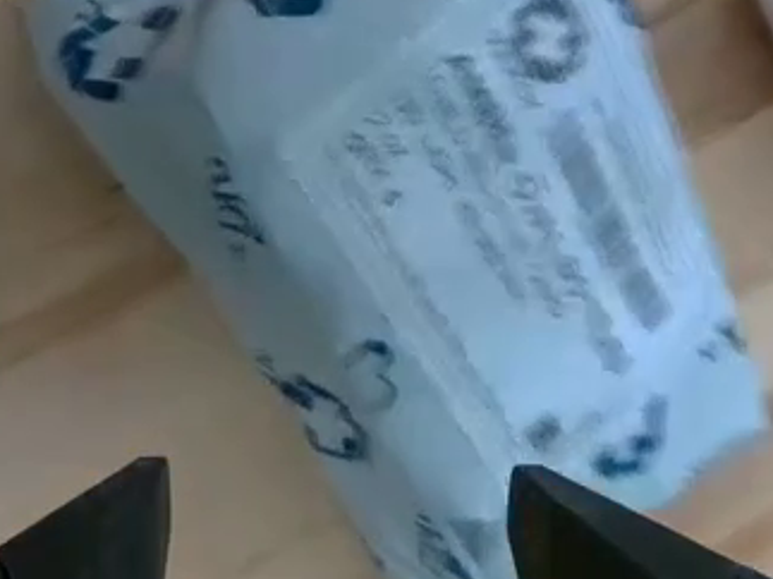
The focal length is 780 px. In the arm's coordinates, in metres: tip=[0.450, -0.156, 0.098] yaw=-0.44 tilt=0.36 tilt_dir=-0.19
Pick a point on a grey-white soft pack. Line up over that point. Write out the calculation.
Grey-white soft pack: pixel (362, 101)
Spot straight below the gripper: (198, 357)
Gap right in the picture ≈ 0.019 m
Gap up in the picture ≈ 0.056 m
Picture right, in the arm's axes = (cos(yaw), sin(yaw)) = (cos(-0.44), sin(-0.44)) = (0.905, -0.426)
Picture up, in the arm's axes = (-sin(yaw), cos(yaw)) = (0.426, 0.905)
Move = gap right × picture right + gap up × picture up = 0.019 × (0.905, -0.426) + 0.056 × (0.426, 0.905) = (0.041, 0.043) m
Target = tip + move = (0.450, -0.156) + (0.041, 0.043) = (0.491, -0.113) m
Distance to move = √(0.041² + 0.043²) = 0.059 m
Already lined up (within 0.02 m)? 0.059 ≥ 0.02, so no
